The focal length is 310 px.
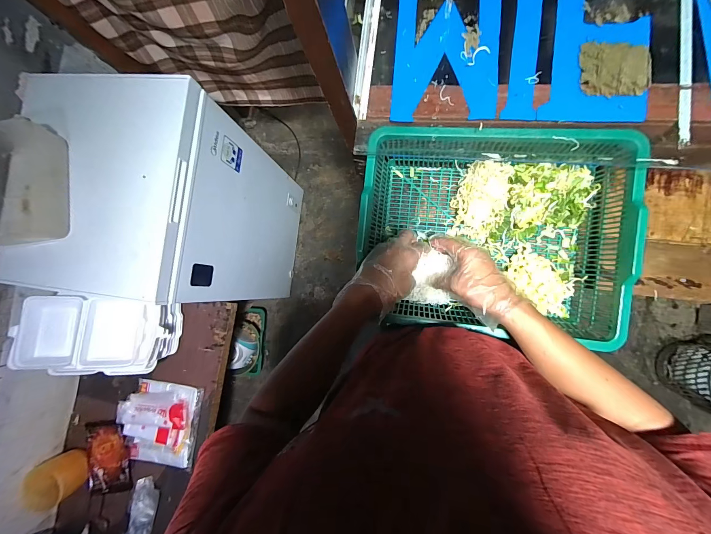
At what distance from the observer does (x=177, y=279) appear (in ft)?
2.48

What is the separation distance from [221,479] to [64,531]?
4.248ft

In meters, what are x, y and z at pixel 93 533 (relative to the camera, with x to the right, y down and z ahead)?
(-0.851, 0.863, 0.993)

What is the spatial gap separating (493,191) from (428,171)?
0.395 ft

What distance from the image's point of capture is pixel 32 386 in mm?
920

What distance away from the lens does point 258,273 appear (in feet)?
3.87

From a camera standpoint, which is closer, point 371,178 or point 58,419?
point 371,178

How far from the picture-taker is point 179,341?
0.99 meters

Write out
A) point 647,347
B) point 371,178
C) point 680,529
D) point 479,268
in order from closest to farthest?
point 680,529 < point 479,268 < point 371,178 < point 647,347

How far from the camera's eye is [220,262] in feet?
3.02

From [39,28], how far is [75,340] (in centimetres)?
86.2

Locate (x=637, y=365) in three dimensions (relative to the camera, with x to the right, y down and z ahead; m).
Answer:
(1.142, 0.397, 1.242)

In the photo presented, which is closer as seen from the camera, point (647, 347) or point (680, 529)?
point (680, 529)

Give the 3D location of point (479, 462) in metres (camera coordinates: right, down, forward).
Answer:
(0.083, 0.131, 0.205)

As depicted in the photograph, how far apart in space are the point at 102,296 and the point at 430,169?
893mm

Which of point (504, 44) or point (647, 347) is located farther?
point (647, 347)

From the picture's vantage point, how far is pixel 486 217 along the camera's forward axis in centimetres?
53.1

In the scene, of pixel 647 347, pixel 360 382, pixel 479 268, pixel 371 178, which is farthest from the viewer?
pixel 647 347

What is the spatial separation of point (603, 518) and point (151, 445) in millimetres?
1202

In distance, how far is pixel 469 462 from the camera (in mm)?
206

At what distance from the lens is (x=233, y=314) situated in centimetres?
103.6

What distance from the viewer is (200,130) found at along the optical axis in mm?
771

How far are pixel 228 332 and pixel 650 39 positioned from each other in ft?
3.77
